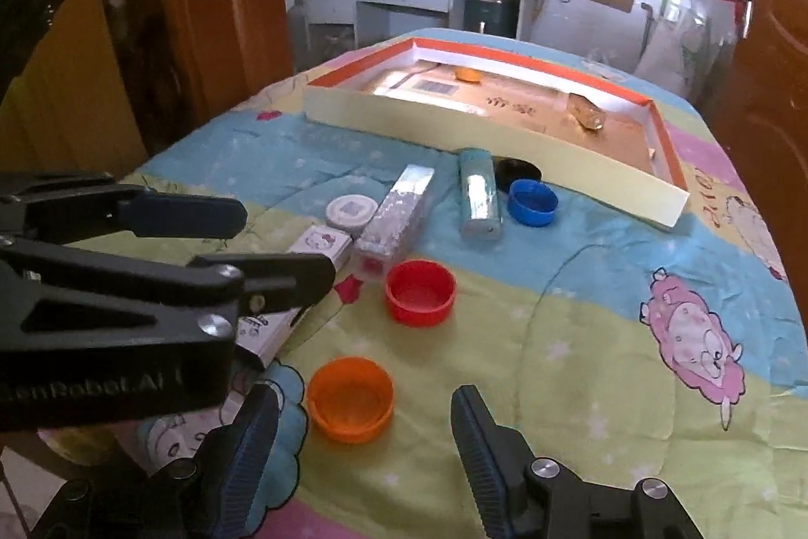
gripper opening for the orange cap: 31 millimeters.
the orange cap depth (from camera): 138 millimeters.
